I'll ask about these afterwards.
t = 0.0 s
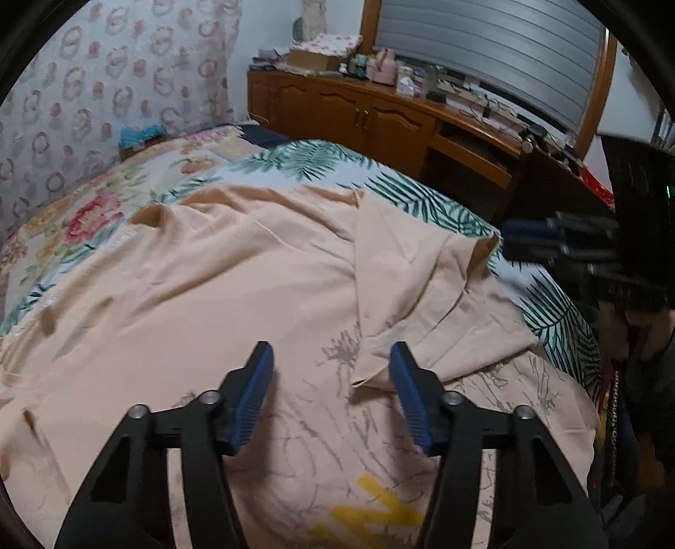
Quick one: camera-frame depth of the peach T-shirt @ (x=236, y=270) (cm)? 16.6
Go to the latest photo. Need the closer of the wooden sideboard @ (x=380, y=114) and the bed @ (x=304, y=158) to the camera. bed
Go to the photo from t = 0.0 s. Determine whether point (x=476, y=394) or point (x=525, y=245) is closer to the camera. point (x=476, y=394)
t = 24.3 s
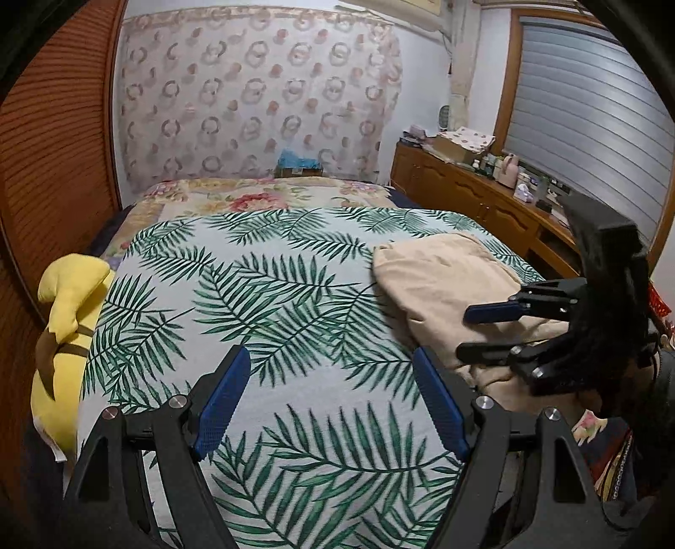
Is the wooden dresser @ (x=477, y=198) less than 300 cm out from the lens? yes
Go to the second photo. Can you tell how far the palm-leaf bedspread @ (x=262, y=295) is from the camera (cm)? 25.9
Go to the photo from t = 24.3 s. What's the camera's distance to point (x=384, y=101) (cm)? 174.5
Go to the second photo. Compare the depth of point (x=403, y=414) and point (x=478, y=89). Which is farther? point (x=478, y=89)
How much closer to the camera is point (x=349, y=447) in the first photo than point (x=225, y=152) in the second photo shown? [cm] 158.5
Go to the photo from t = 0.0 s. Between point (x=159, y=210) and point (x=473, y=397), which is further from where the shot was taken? point (x=159, y=210)
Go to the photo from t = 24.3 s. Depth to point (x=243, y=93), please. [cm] 144.5
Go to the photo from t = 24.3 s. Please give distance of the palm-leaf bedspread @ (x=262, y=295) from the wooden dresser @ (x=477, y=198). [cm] 160.8
